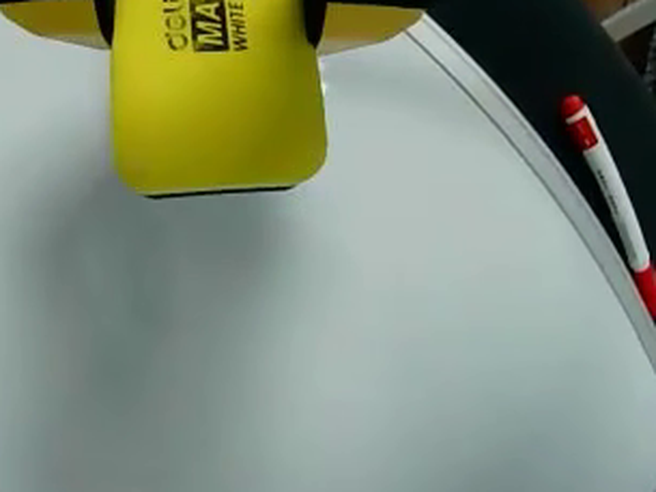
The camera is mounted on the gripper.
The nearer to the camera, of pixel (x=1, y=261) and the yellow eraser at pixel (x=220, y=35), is the yellow eraser at pixel (x=220, y=35).
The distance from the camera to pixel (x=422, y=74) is 19 centimetres.
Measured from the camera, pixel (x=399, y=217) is 19 centimetres away.
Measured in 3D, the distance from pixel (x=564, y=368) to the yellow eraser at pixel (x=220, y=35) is 22 centimetres.
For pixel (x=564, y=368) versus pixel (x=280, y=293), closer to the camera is pixel (x=280, y=293).
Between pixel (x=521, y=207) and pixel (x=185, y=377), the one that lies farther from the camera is pixel (x=521, y=207).
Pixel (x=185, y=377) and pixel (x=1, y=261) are 9 centimetres apart.
